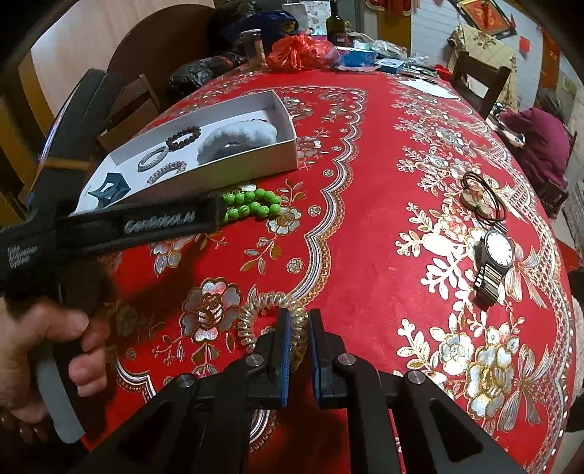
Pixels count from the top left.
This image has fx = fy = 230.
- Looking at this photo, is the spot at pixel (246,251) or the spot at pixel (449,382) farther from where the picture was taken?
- The spot at pixel (246,251)
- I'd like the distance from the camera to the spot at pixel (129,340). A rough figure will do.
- Around 14 centimetres
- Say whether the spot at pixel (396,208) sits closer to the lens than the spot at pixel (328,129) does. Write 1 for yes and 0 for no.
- 1
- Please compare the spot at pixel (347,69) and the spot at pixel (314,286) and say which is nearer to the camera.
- The spot at pixel (314,286)
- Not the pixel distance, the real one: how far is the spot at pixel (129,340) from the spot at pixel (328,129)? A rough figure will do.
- Around 32 centimetres
